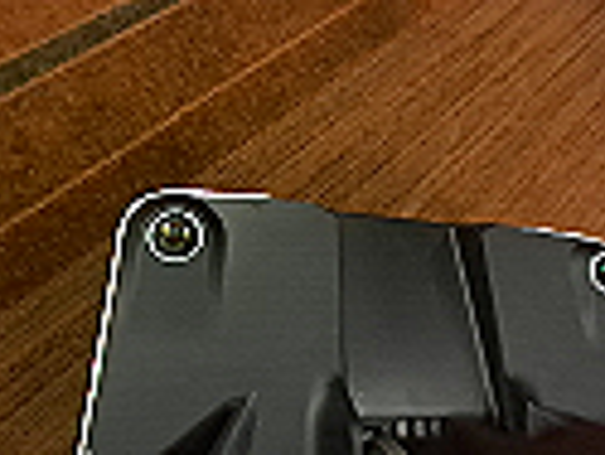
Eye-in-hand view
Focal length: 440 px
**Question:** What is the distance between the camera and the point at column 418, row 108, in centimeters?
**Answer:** 90.8 cm

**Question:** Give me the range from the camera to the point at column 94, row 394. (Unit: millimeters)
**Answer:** 360 mm

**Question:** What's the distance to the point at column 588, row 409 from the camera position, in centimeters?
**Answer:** 47.8 cm

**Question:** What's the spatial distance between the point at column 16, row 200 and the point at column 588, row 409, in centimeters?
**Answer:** 80.4 cm

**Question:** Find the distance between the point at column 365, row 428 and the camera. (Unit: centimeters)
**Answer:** 38.8 cm

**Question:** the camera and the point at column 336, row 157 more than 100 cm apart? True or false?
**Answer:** False

